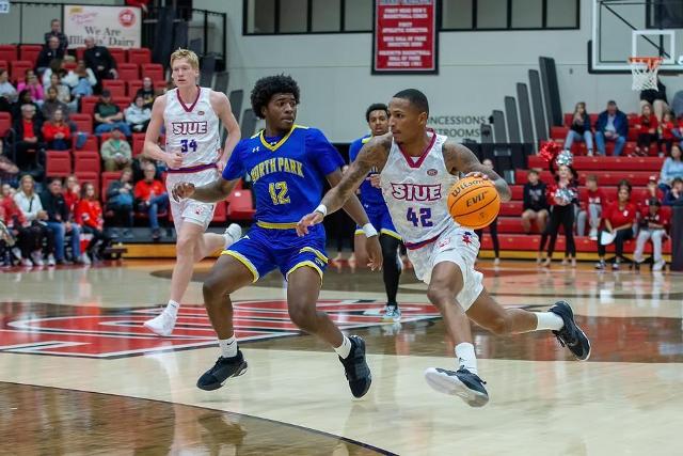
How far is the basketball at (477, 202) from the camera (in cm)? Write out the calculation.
Opposite edges: (446, 202), (501, 202)
Actual size ≈ 30.1 cm
Apparent size = 501 - 446 = 55 px
Focal length ≈ 1190 px
Distance from the camera = focal length · actual size / apparent size = 1190 · 30.1 / 55 = 651.3 cm
